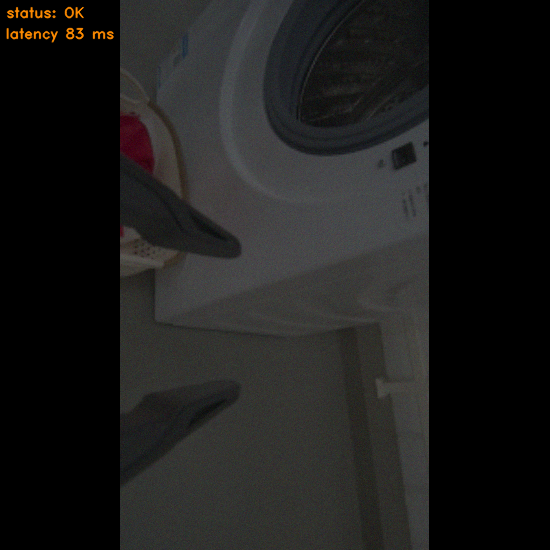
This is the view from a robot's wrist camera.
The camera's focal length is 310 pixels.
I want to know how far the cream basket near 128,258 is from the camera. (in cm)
Around 36.6 cm

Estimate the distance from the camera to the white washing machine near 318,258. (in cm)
Around 32.3 cm

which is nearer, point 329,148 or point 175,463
Point 329,148

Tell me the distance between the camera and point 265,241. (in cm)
Around 37.7 cm

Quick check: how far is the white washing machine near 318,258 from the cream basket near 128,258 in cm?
Around 21.8 cm

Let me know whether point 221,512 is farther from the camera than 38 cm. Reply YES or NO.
YES

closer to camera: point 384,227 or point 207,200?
Point 384,227

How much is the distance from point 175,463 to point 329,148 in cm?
Around 50.6 cm

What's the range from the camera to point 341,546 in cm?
Around 68.8 cm

